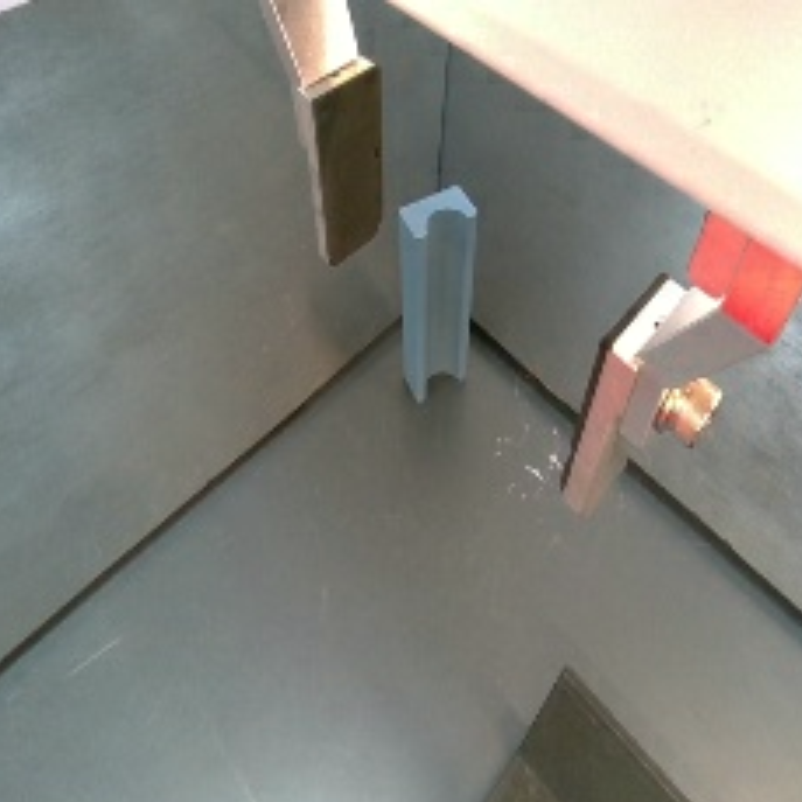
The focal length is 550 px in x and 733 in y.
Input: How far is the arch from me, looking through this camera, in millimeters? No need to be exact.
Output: 345
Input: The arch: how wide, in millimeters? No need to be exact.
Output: 41
